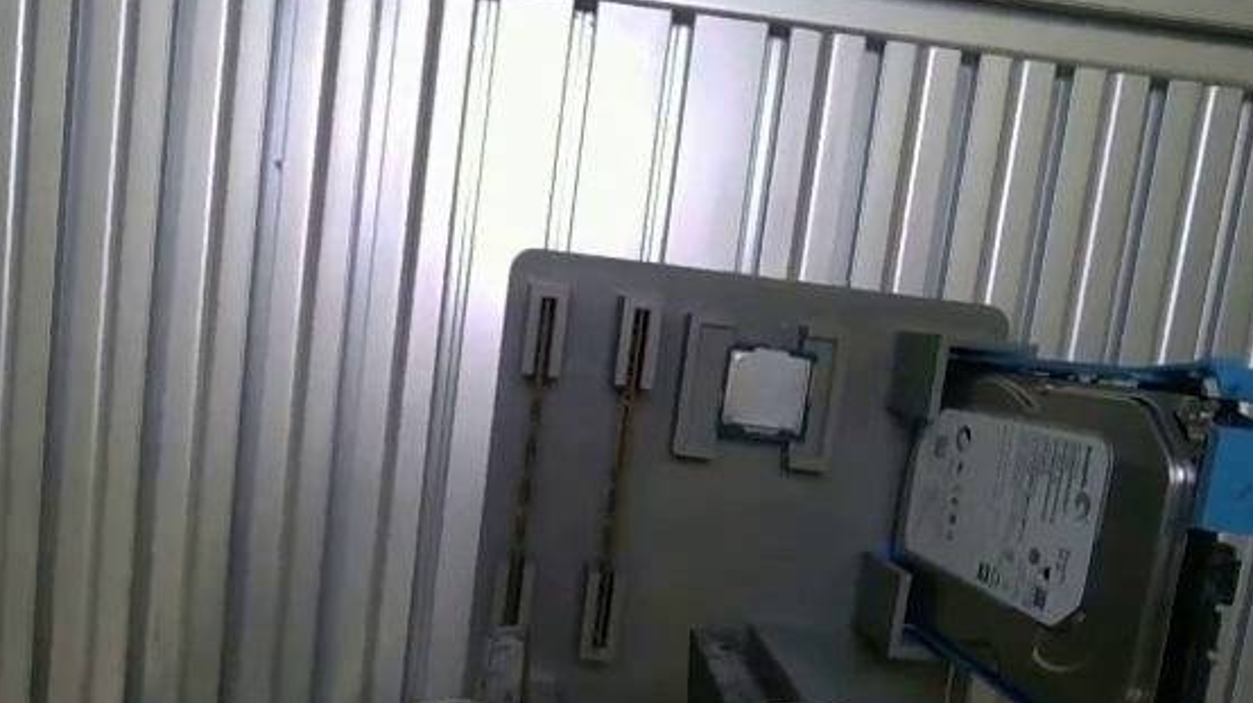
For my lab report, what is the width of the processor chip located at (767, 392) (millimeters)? It's about 32 mm across.
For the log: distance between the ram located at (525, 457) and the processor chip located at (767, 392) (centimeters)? About 9.9 cm apart.
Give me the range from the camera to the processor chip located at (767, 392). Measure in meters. 0.352 m or so.
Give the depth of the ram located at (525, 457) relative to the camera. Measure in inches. The ram located at (525, 457) sits about 14.2 in away.
